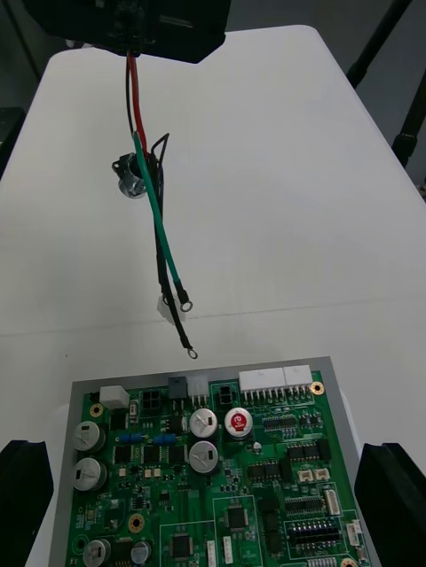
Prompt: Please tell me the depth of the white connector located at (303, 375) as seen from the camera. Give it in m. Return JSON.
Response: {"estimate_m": 0.242}

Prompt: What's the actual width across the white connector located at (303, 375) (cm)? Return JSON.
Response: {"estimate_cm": 1.3}

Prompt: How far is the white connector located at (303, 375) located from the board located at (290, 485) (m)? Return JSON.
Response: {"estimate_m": 0.069}

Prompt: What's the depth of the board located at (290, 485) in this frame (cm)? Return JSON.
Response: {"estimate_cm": 21.5}

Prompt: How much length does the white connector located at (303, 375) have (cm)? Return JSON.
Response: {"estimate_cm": 1.9}

